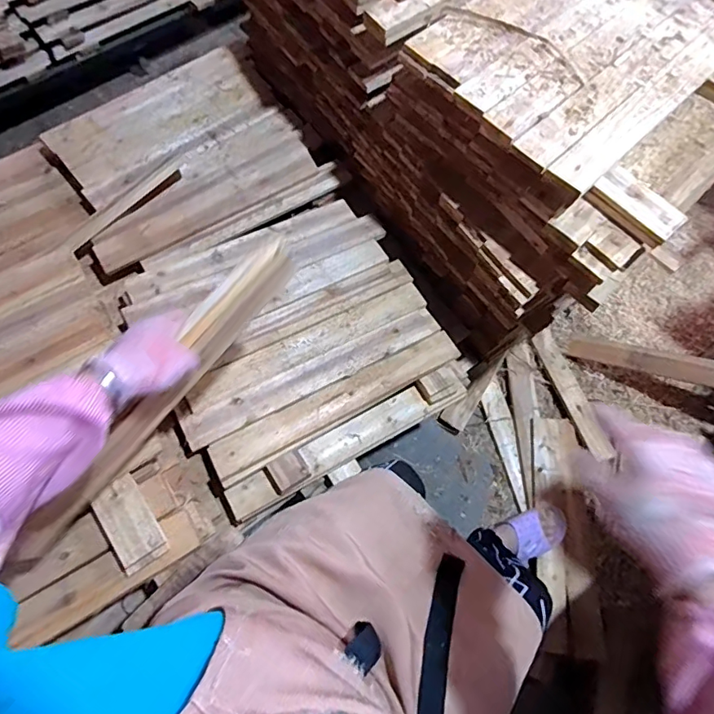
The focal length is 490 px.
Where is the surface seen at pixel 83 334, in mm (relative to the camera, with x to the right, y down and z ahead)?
(-407, -33, 735)

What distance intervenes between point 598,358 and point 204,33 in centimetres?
153.3

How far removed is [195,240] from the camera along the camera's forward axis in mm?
1010

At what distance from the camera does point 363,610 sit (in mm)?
589

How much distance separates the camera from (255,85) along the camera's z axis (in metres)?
1.188

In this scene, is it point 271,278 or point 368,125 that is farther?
point 368,125

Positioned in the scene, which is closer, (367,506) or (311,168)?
(367,506)

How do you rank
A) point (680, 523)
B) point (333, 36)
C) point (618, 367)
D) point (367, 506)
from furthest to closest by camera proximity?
point (618, 367) > point (333, 36) > point (367, 506) > point (680, 523)

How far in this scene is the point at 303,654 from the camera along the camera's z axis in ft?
1.153

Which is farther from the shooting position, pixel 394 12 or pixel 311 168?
pixel 311 168

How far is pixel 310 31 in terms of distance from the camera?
98.1cm

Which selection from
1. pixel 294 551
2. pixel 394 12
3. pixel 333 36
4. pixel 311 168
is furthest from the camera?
pixel 311 168

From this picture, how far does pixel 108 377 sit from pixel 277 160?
77.0 cm

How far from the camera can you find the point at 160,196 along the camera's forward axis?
1023mm

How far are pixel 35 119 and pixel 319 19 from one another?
953mm

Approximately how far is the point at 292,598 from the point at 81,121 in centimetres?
109.2

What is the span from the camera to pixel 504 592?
0.652m

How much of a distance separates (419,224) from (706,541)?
2.543 feet

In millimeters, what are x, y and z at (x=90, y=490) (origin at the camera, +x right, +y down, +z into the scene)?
(-324, 162, 600)

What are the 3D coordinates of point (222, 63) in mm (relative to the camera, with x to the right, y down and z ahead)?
(-322, -699, 1177)

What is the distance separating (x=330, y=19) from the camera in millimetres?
917

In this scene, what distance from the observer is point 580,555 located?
1.068 metres

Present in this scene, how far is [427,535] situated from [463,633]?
4.92 inches
